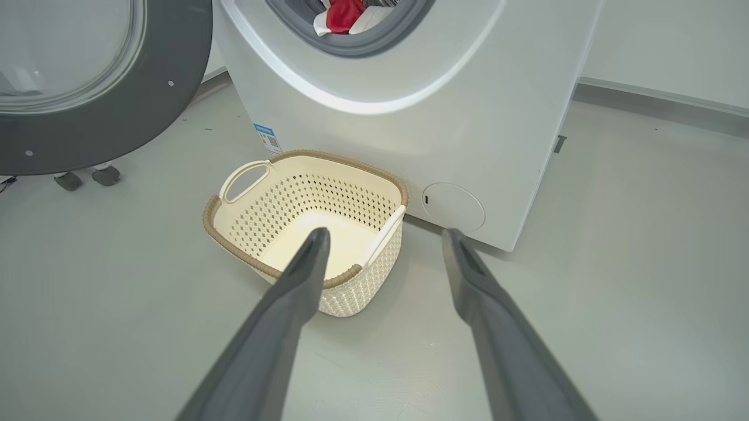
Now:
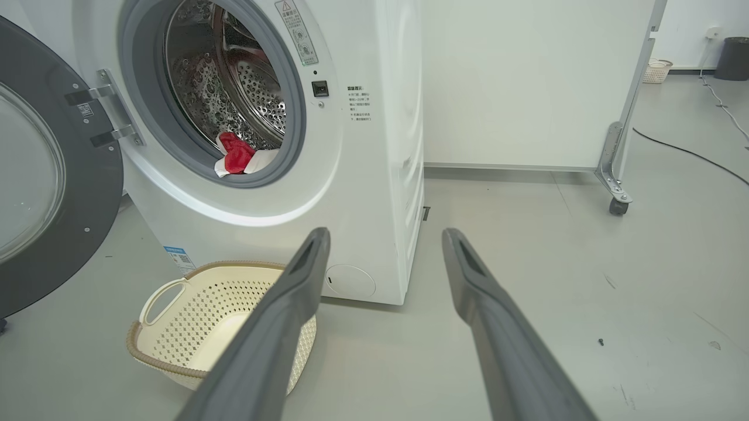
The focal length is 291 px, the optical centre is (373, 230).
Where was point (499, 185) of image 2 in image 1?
[675, 123]
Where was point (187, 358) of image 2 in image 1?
[260, 249]
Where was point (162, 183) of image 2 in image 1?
[253, 41]
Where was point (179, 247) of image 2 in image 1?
[268, 126]
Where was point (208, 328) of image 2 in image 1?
[286, 221]
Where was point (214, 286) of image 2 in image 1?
[298, 177]
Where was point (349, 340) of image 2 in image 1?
[432, 272]
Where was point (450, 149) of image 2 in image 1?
[623, 56]
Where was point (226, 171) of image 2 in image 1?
[327, 28]
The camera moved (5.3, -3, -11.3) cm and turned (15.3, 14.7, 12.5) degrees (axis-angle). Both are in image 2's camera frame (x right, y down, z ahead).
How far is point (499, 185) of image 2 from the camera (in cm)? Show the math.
Match in image 1: (675, 123)
Lens distortion: too large to triangulate
Estimated depth ≈ 105.5 cm
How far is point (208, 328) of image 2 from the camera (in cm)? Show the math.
Match in image 1: (286, 221)
Lens distortion: small
With the camera's turn undone = (286, 221) rotated by (-15.3, -14.7, -12.5) degrees = (200, 335)
Disparity in x = 200 - 208 = -8 px, too small to triangulate
Estimated depth ≈ 61.6 cm
